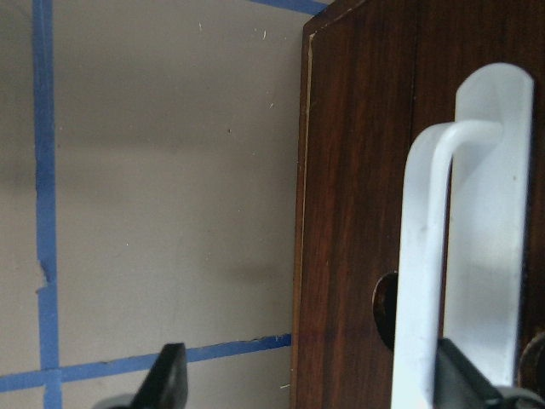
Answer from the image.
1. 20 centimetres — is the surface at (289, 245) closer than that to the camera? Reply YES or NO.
NO
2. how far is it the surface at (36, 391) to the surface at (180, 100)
19.4 centimetres
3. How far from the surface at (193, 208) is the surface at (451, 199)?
16.3 centimetres
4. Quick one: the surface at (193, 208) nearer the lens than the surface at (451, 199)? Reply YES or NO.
NO
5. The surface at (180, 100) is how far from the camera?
25.1 centimetres
